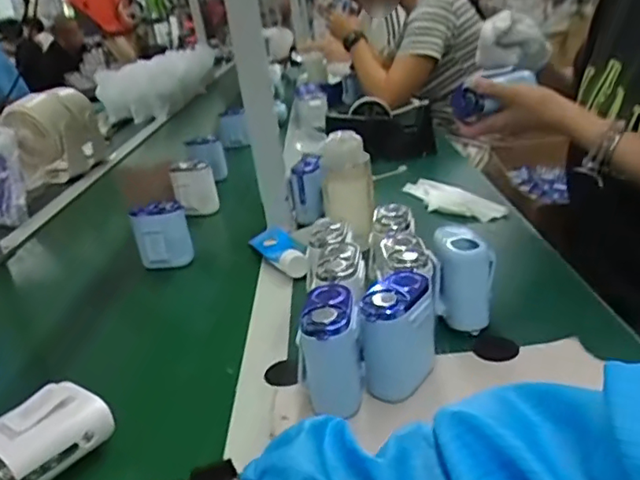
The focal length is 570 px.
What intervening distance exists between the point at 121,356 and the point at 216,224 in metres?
0.275

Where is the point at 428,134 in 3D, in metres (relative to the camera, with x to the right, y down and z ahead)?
(0.205, -0.198, 1.074)

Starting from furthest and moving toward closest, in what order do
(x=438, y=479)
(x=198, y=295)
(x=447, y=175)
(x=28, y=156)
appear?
(x=28, y=156) → (x=447, y=175) → (x=198, y=295) → (x=438, y=479)

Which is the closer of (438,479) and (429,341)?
(438,479)

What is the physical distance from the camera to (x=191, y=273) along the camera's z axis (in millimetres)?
961

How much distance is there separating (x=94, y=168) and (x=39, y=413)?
1095 mm

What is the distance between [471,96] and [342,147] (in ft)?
0.550

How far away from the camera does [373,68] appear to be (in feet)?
5.839

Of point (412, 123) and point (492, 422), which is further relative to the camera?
point (412, 123)

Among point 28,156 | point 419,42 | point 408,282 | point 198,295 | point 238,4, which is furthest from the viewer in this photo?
point 419,42

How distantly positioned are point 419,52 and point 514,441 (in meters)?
1.465

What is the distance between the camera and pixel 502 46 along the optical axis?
77.2 cm

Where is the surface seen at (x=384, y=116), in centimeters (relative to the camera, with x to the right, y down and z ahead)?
(12.5, -23.9, 110.7)

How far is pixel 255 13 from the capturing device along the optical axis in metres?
0.719

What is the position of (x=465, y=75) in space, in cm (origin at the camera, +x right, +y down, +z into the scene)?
(41.7, -47.3, 163.3)

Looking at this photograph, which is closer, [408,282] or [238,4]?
[408,282]

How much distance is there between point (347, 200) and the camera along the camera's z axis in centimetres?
69.5

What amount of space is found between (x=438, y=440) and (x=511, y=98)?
1.697 ft

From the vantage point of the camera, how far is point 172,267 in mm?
752

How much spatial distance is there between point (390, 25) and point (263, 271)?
1746 millimetres

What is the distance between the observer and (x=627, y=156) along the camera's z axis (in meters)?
0.657

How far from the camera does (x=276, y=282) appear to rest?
67.0 cm

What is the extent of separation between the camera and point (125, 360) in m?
0.967
